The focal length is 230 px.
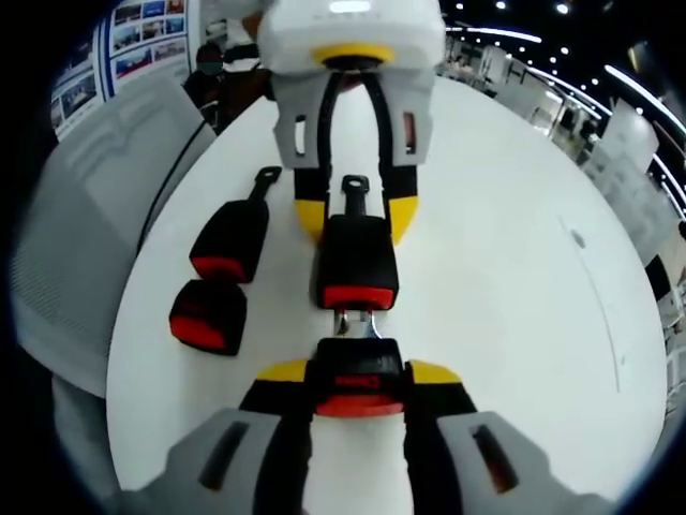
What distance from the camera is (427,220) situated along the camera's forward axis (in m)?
0.211

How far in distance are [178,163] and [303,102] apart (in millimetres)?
282

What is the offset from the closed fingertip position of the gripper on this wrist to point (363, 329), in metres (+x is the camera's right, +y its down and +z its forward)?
(0.005, -0.020, 0.011)

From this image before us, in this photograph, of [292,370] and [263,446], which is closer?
[263,446]

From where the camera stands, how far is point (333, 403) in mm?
98

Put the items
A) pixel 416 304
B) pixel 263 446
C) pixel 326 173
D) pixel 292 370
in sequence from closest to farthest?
pixel 263 446
pixel 292 370
pixel 326 173
pixel 416 304

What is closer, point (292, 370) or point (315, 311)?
point (292, 370)

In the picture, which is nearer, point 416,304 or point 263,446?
point 263,446

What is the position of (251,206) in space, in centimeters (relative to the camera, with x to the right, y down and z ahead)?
(-8.1, -4.6, 17.1)

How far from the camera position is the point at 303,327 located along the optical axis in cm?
14.7

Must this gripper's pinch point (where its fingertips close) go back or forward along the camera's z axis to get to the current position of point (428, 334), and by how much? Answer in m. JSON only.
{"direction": "forward", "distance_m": 0.022}

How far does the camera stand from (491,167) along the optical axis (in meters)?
0.300

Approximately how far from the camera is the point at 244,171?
247 millimetres

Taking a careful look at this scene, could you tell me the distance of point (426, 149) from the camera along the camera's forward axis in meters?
0.123

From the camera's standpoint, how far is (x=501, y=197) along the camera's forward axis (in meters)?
0.251

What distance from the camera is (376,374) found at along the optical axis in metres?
0.103

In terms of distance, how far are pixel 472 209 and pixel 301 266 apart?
196mm

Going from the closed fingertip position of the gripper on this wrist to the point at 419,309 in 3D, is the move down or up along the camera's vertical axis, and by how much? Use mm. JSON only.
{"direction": "up", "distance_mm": 28}

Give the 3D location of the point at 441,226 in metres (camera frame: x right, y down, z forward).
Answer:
(0.089, -0.035, 0.207)

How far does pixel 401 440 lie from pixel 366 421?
1.06 inches

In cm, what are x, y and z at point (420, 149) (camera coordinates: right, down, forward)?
(4.3, -7.0, 12.3)

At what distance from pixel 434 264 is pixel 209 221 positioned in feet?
0.622

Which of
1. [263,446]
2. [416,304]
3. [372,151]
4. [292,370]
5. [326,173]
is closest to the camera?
[263,446]

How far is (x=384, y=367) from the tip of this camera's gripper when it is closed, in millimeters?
24

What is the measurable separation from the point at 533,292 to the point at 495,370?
9.7 centimetres

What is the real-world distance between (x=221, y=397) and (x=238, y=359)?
3.1 cm

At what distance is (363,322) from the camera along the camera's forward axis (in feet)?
0.461
